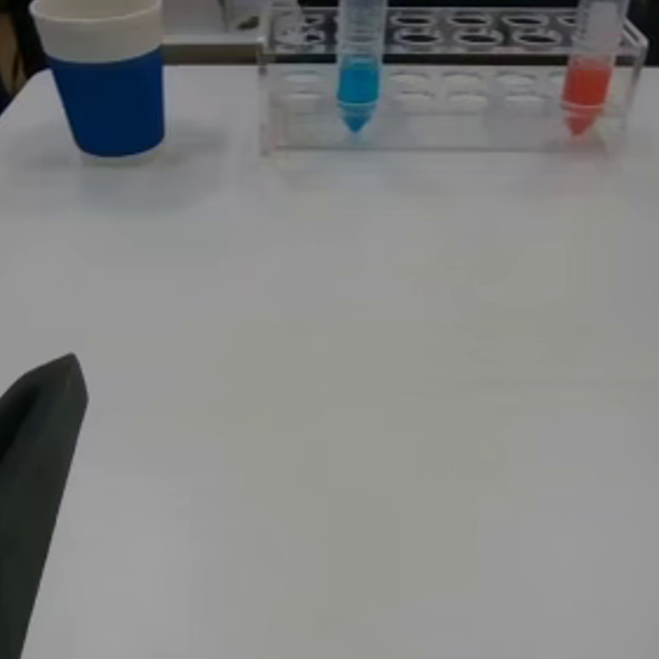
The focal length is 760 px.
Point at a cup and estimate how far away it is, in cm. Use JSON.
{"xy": [102, 29], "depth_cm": 42.2}
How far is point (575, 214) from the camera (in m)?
0.441
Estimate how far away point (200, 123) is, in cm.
53.4
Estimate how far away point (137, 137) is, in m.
0.479
